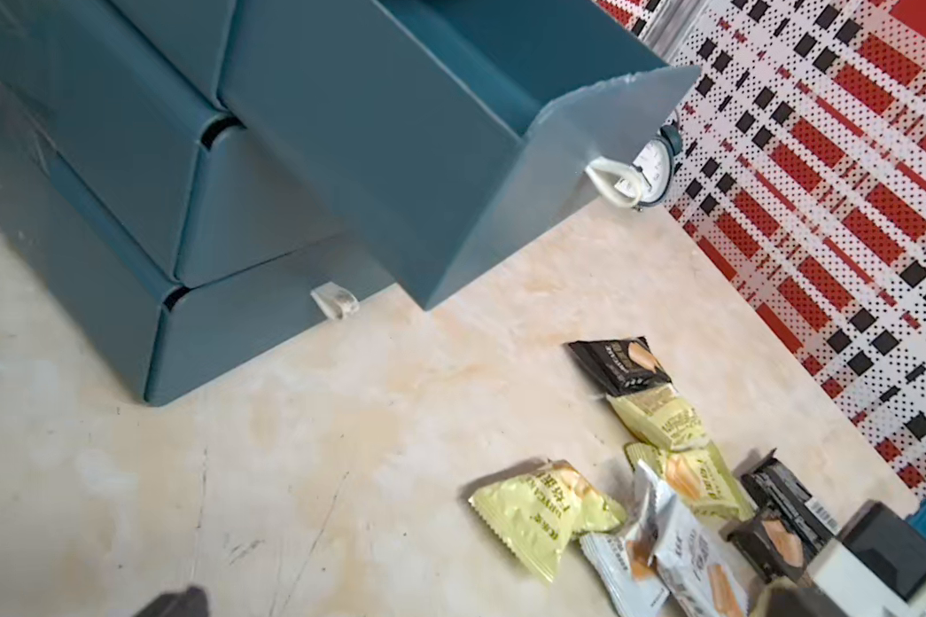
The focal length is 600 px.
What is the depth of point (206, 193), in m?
0.20
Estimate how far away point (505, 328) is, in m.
0.45
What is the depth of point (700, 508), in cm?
39.9
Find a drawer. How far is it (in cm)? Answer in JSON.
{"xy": [168, 336], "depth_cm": 24.3}
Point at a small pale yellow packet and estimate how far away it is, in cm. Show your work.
Pixel: (540, 505)
Edges: (505, 543), (584, 477)
Size in the image = sqrt((584 - 505)^2 + (543 - 477)^2) = 103 px
True size ≈ 5.7 cm
Distance = focal length * true size / size in the image = 600 * 5.7 / 103 = 33.2 cm
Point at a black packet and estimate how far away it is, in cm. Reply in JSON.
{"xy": [624, 369], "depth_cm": 45.2}
